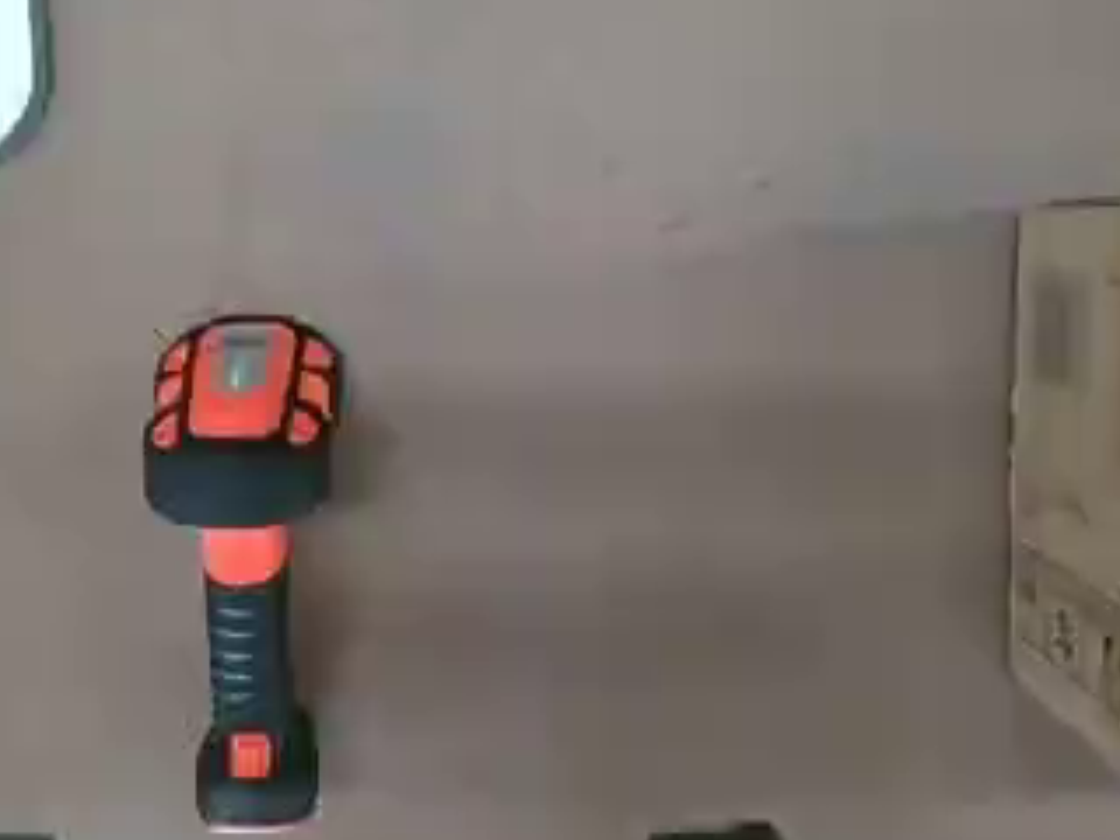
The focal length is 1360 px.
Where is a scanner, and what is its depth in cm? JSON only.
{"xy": [250, 628], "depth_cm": 51.0}
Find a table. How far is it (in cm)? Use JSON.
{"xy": [470, 33], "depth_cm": 54.1}
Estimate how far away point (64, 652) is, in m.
0.589
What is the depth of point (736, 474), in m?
0.567
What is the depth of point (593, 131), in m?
0.546
